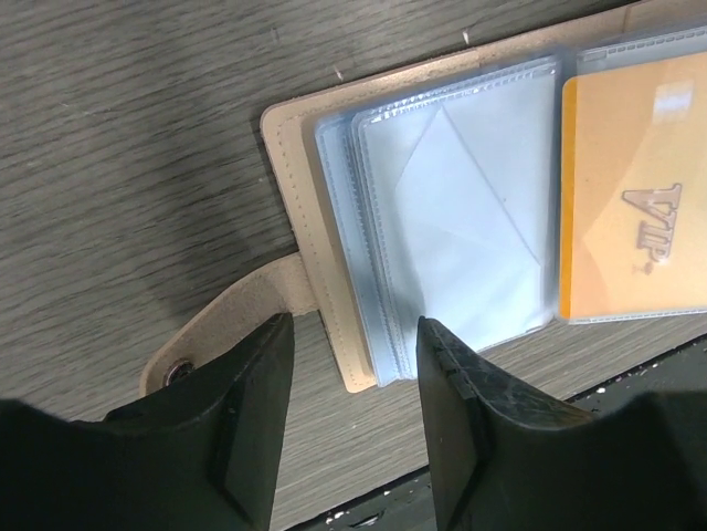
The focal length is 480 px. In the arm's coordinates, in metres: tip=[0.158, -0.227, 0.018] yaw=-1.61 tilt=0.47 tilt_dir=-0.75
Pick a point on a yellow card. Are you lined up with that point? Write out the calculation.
Yellow card: pixel (675, 122)
Going straight down, the gripper lands at: (345, 316)
Offset right in the picture ≈ 0.083 m
Offset up in the picture ≈ 0.062 m
Picture right, in the arm's axes = (cos(yaw), sin(yaw)) = (cos(-1.61), sin(-1.61)) = (-0.039, -0.999)
Picture up, in the arm's axes = (-sin(yaw), cos(yaw)) = (0.999, -0.039)
Move = offset right × picture right + offset up × picture up = 0.083 × (-0.039, -0.999) + 0.062 × (0.999, -0.039) = (0.059, -0.085) m
Target = tip + move = (0.158, -0.227) + (0.059, -0.085) = (0.217, -0.312) m
Length of the move = √(0.059² + (-0.085)²) = 0.103 m
Lined up (within 0.02 m)? 0.103 ≥ 0.02, so no
